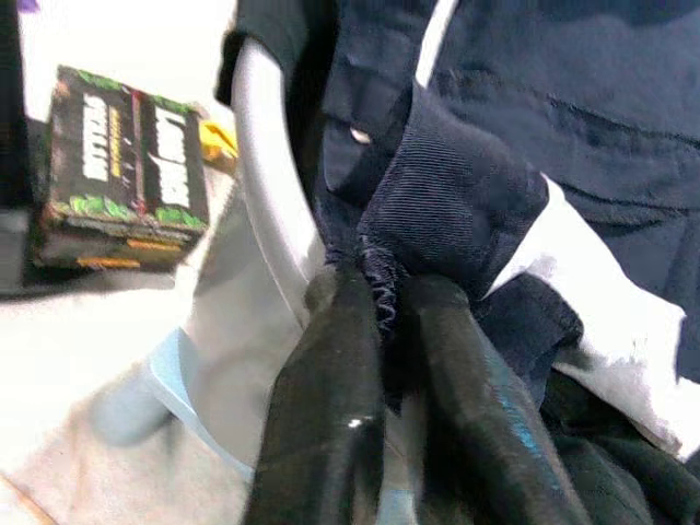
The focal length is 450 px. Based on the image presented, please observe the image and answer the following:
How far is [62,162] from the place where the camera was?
1.735ft

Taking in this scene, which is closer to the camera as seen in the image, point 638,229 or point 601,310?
point 601,310

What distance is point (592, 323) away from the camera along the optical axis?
12.1 cm

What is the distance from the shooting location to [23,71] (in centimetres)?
47.1

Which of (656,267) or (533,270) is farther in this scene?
(656,267)

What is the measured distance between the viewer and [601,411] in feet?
0.49

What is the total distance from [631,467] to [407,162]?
0.382 ft

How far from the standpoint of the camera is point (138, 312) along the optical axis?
0.66m

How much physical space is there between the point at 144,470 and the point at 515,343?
0.61 meters

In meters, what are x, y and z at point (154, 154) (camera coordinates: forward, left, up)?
(0.613, 0.277, 0.150)

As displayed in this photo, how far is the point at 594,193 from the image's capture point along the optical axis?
7.28 inches

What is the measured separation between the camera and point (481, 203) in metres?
0.10

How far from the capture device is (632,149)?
191 millimetres

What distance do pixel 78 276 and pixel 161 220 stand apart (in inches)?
6.41

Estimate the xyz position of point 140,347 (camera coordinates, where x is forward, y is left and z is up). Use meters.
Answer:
(0.643, 0.311, -0.122)

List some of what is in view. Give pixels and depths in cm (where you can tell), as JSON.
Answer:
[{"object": "pale grey hanger", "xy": [268, 230]}, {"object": "navy garment", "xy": [448, 209], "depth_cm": 10.2}]

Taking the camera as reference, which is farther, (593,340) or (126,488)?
(126,488)

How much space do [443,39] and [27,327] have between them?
63.5cm
